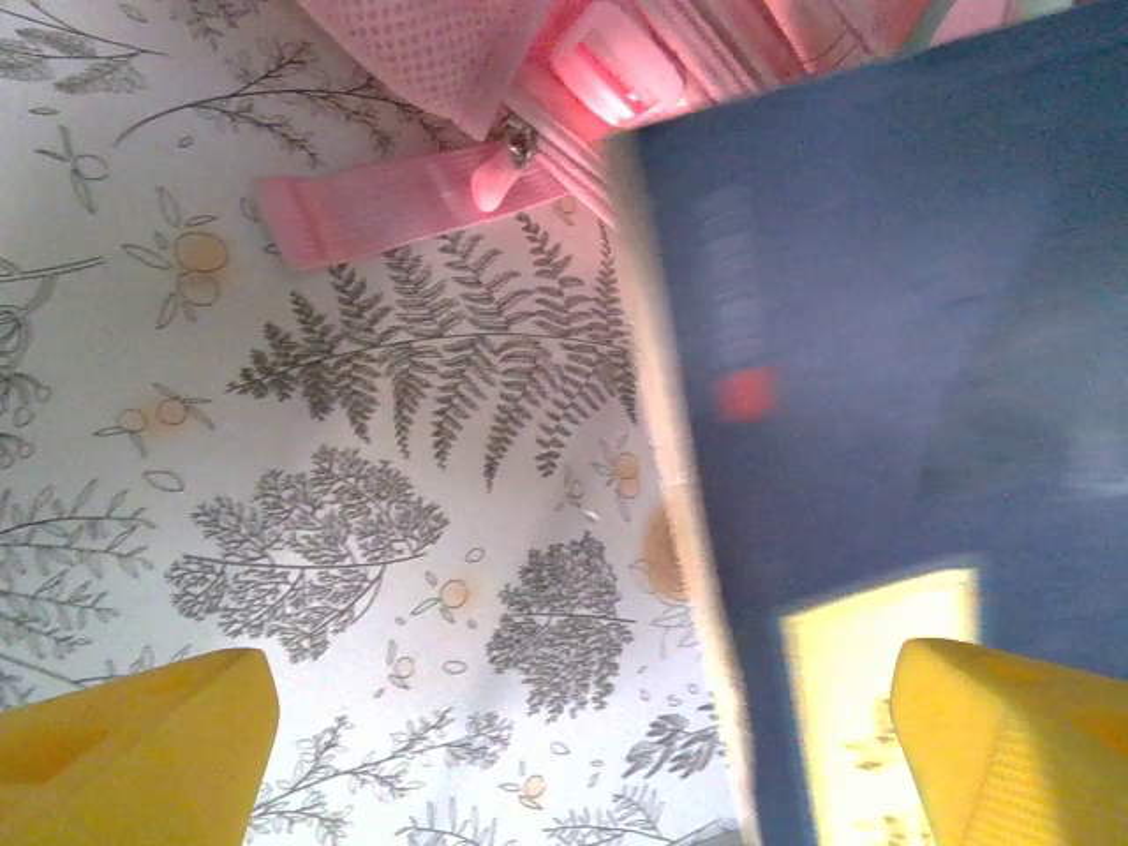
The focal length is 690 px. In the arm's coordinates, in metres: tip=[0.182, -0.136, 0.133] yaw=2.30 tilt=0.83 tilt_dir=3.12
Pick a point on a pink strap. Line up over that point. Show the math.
Pink strap: at (379, 198)
Where the gripper would land: (319, 592)
Gap right in the image ≈ 0.014 m
Gap up in the image ≈ 0.119 m
Image right, in the arm's axes = (cos(yaw), sin(yaw)) = (cos(2.30), sin(2.30)) = (-0.666, 0.746)
Image up, in the arm's axes = (-sin(yaw), cos(yaw)) = (-0.746, -0.666)
Move = gap right × image right + gap up × image up = 0.014 × (-0.666, 0.746) + 0.119 × (-0.746, -0.666) = (-0.098, -0.069) m
New position = tip + move = (0.182, -0.136) + (-0.098, -0.069) = (0.084, -0.205) m
Length of the move = √((-0.098)² + (-0.069)²) = 0.120 m
Lined up before the move (within 0.02 m)? 0.120 ≥ 0.02, so no
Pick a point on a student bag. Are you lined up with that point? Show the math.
Student bag: at (441, 44)
Where the gripper would land: (319, 592)
Gap right in the image ≈ 0.010 m
Gap up in the image ≈ 0.139 m
Image right, in the arm's axes = (cos(yaw), sin(yaw)) = (cos(2.30), sin(2.30)) = (-0.666, 0.746)
Image up, in the arm's axes = (-sin(yaw), cos(yaw)) = (-0.746, -0.666)
Move = gap right × image right + gap up × image up = 0.010 × (-0.666, 0.746) + 0.139 × (-0.746, -0.666) = (-0.110, -0.085) m
New position = tip + move = (0.182, -0.136) + (-0.110, -0.085) = (0.072, -0.221) m
Length of the move = √((-0.110)² + (-0.085)²) = 0.139 m
Lined up (within 0.02 m)? 0.139 ≥ 0.02, so no
